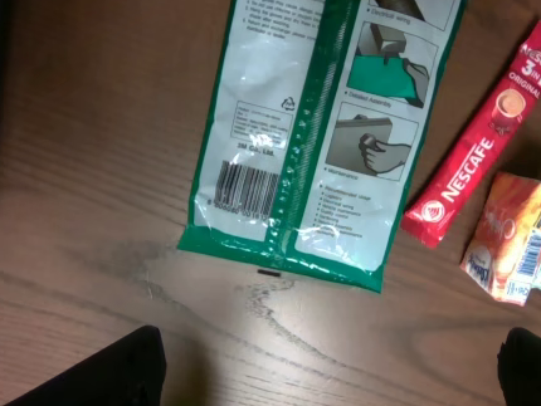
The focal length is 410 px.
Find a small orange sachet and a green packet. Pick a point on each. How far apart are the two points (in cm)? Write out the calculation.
Small orange sachet: pixel (529, 204), depth ≈ 23.2 cm
Green packet: pixel (339, 45), depth ≈ 23.9 cm
Gap in the image plane ≈ 14.2 cm
Depth gap = 23.9 − 23.2 = 0.7 cm
Distance = √(gap in the image plane² + depth gap²) = √(14.2² + 0.7²) = 14.2 cm
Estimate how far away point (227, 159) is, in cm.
25.4
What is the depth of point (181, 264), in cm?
28.0
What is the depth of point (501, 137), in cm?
26.3
